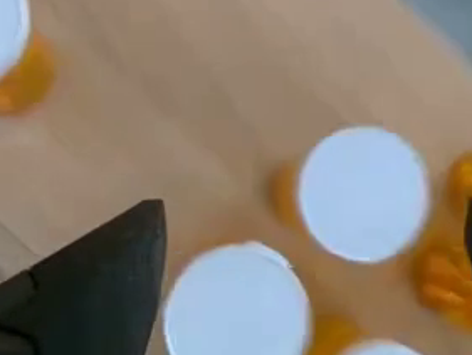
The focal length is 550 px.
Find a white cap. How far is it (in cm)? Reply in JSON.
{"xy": [237, 308], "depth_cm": 16.2}
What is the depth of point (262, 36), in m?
0.238
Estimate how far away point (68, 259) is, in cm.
7.7
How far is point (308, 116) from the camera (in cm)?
23.8
